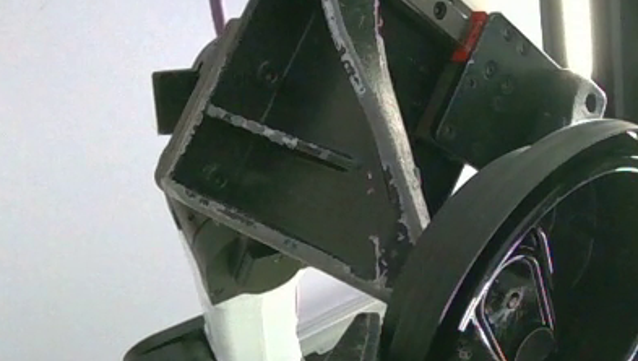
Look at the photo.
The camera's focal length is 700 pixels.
Which of the point at (393, 121) and the point at (122, 12) is the camera farther from? Answer in a sentence.

The point at (122, 12) is further.

Depth estimate for the point at (64, 335), please. Answer in a sentence.

It's 866 millimetres away.

Which has the lower depth value, the point at (374, 83) or the point at (534, 114)? Tell me briefly.

The point at (374, 83), it seems.

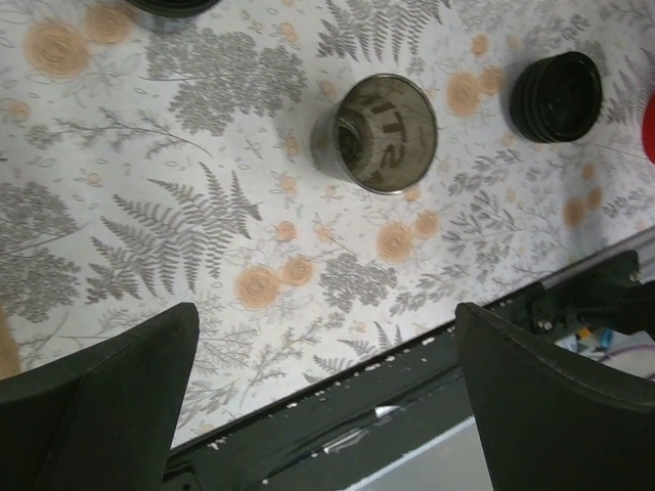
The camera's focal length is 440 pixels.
Which of the point at (183, 320) and the point at (350, 362) is the camera farther from? Answer in a sentence.

The point at (350, 362) is further.

Depth estimate for the point at (172, 240), please. Answer in a sentence.

It's 370 millimetres away.

Which has the lower depth value, the point at (95, 337) or the point at (594, 106)? Tell me briefly.

The point at (95, 337), it seems.

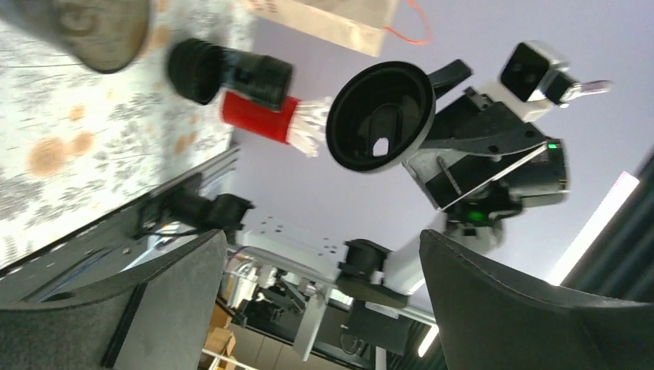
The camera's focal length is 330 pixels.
Which of the point at (46, 208) and the point at (441, 251) is the camera farther from? Answer in a sentence.

The point at (46, 208) is further.

Depth estimate for the point at (542, 331), please. Answer in a sentence.

It's 64 millimetres away.

Which has the lower depth value, the point at (372, 135) or the point at (297, 214)? Tell me briefly.

The point at (372, 135), it seems.

